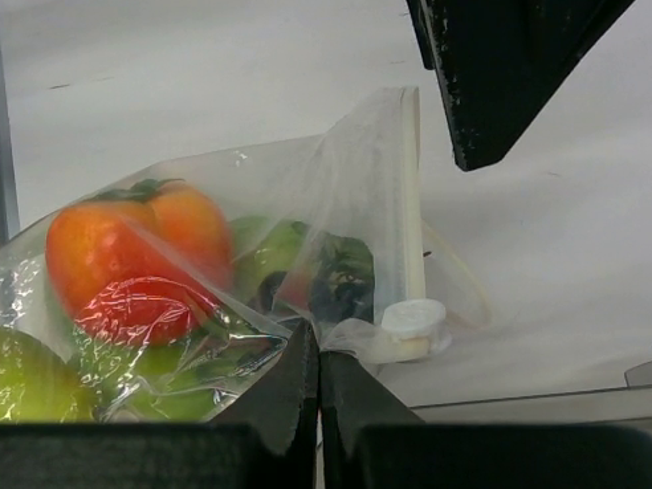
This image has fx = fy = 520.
Query: depth of point (126,104)
Result: 41.5cm.
Query: What distance is point (604,293) from the camera at?
Result: 36.5cm.
Query: From this vantage point, how far off is point (145,453)?
Result: 3.3cm.
Query: What is the direct line distance between point (599,98) and point (126,104)?
Result: 38.7cm.
